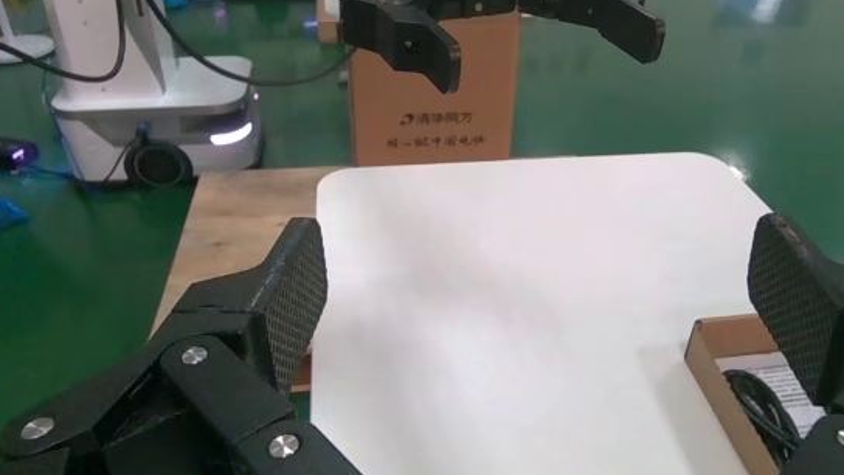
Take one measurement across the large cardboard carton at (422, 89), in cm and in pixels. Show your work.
Real span: about 43.0 cm
Endpoints: (351, 93), (515, 86)
Apparent span = sqrt((515 - 351)^2 + (93 - 86)^2) = 164 px
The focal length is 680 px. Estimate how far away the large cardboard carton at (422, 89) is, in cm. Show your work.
Distance from the camera = focal length * real span / apparent span = 680 * 43.0 / 164 = 178.3 cm
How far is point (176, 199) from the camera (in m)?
2.323
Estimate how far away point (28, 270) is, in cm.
201.2
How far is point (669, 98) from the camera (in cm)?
315.3
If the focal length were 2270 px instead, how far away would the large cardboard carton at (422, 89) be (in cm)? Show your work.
Distance from the camera = focal length * real span / apparent span = 2270 * 43.0 / 164 = 595.2 cm
